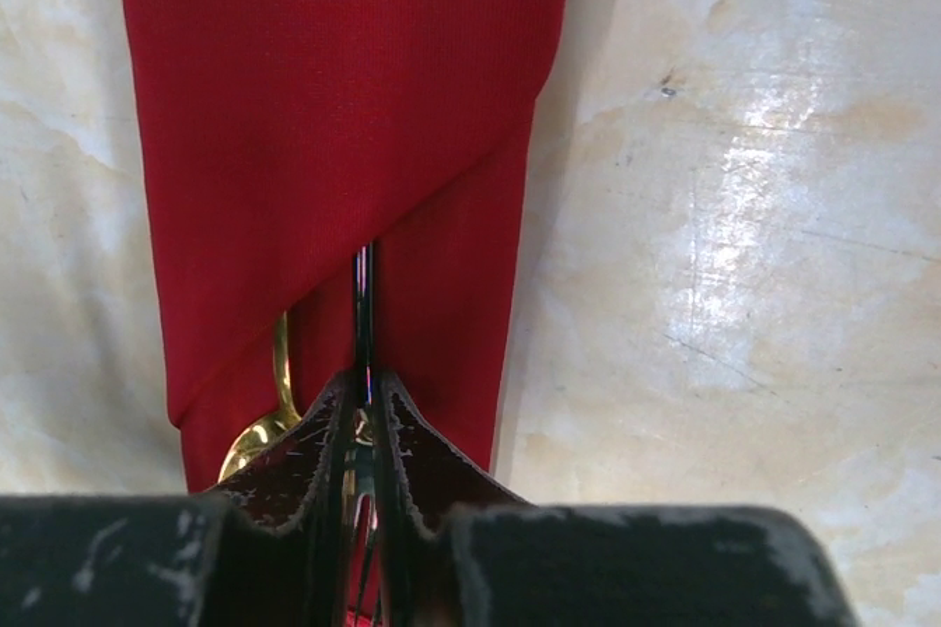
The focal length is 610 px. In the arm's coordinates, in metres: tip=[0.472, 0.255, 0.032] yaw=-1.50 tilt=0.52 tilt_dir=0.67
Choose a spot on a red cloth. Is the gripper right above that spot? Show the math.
Red cloth: pixel (342, 73)
Where the gripper would land: (374, 363)
Gap right in the image ~ -0.005 m
Gap up in the image ~ 0.071 m
Image right, in the arm's axes = (cos(yaw), sin(yaw)) = (cos(-1.50), sin(-1.50)) = (0.071, -0.997)
Image up, in the arm's axes = (-sin(yaw), cos(yaw)) = (0.997, 0.071)
Move = gap right * image right + gap up * image up = -0.005 * (0.071, -0.997) + 0.071 * (0.997, 0.071) = (0.070, 0.010) m
New position = tip + move = (0.472, 0.255) + (0.070, 0.010) = (0.542, 0.265) m
Distance to move = sqrt(0.070**2 + 0.010**2) = 0.071 m
Lined up (within 0.02 m)? 0.071 >= 0.02, so no
